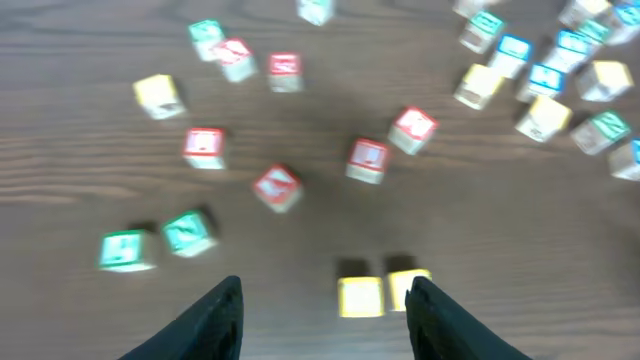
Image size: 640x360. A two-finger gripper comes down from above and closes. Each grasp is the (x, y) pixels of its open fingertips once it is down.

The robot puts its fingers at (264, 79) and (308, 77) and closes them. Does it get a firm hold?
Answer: Yes

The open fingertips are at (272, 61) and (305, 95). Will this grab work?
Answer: Yes

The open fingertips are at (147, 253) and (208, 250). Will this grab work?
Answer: No

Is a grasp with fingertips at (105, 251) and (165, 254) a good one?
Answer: Yes

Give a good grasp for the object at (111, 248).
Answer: [[102, 247], [169, 252]]

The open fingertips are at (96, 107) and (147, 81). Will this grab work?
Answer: No

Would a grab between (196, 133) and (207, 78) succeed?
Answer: No

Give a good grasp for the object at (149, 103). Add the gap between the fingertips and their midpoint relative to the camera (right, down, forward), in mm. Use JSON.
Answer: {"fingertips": [[140, 110], [188, 94]], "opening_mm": 54, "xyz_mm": [-172, -85, 354]}

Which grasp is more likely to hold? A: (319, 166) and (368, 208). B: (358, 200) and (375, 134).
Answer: B

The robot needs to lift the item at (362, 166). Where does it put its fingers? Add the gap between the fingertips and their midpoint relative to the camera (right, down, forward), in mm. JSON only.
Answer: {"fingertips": [[341, 157], [390, 173]], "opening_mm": 53, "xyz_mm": [44, -15, 330]}

